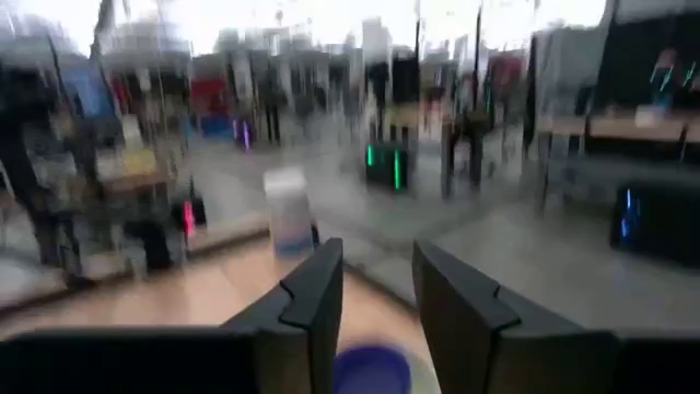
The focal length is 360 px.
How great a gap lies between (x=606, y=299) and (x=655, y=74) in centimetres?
146.5

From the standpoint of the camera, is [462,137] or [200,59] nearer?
[462,137]

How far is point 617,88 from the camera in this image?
242.4cm

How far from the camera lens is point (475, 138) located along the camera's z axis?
394.0cm

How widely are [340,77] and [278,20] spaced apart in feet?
4.16

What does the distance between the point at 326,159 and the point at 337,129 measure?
0.58m

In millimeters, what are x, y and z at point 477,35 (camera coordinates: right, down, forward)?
(1484, -1855, 4065)

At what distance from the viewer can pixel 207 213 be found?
143.81 inches

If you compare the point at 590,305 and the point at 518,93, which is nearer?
the point at 590,305

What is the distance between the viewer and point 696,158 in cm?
212.0

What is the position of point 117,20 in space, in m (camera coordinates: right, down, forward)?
(-3.258, -2.489, 4.961)

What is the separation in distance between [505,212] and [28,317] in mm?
3365

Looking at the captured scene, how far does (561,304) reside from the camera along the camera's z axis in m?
2.01

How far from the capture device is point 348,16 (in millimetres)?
5278

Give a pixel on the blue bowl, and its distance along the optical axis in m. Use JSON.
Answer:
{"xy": [372, 370], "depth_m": 0.522}

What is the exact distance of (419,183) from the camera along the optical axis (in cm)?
432.7

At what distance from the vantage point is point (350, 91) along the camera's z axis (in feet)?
18.75

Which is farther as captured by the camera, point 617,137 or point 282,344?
point 617,137
